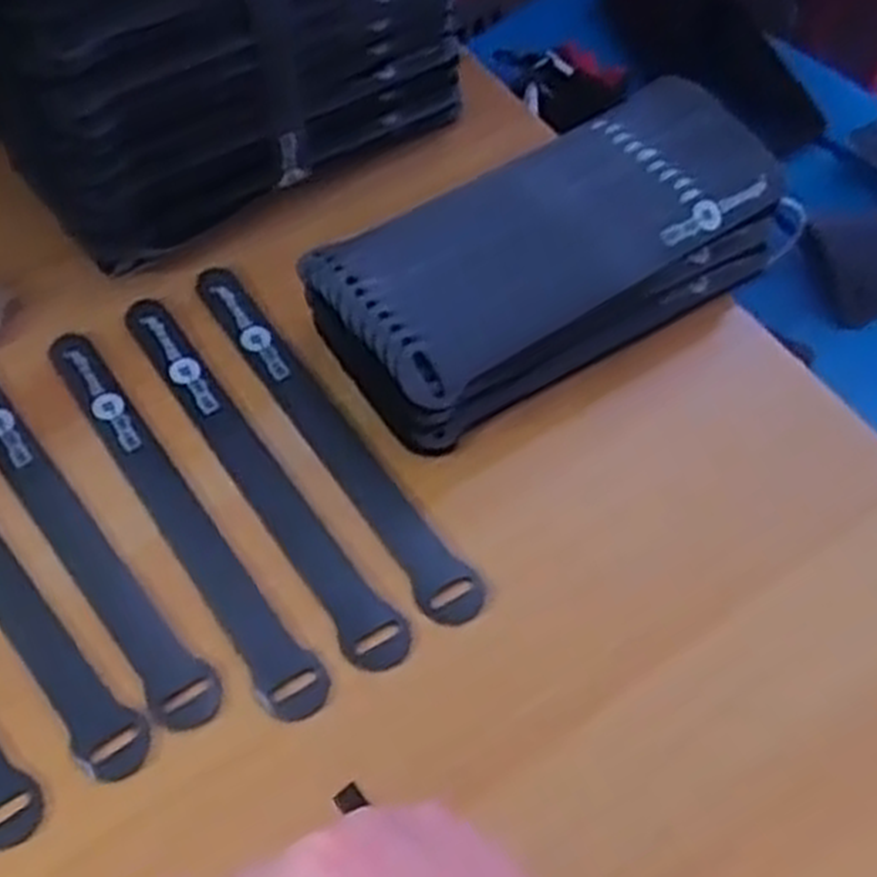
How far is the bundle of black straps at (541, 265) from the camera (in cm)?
47.1
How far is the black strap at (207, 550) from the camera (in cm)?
43.5
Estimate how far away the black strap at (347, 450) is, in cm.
45.9
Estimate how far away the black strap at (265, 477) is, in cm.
44.6
